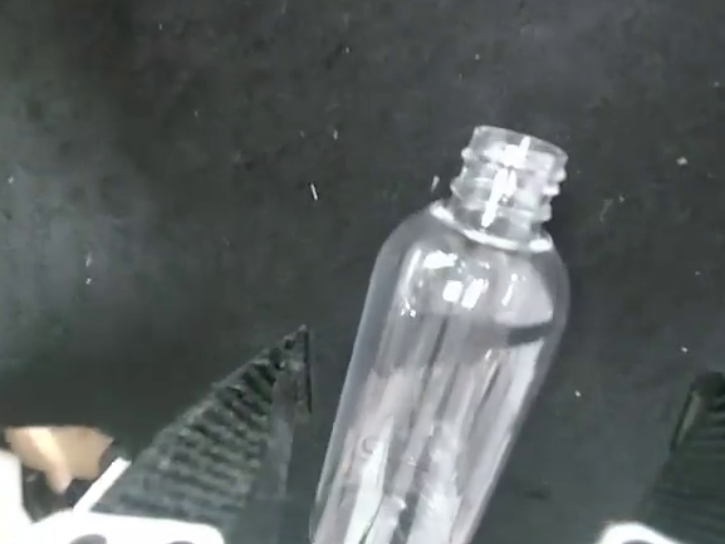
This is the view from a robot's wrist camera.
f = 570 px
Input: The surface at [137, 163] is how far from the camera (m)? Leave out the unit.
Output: 0.137
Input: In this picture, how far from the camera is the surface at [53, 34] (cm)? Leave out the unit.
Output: 12.6
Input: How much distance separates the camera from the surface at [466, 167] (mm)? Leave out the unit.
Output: 127
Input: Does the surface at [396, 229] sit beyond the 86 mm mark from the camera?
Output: yes
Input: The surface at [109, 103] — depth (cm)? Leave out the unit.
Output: 13.1
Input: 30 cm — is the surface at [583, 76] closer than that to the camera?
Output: yes
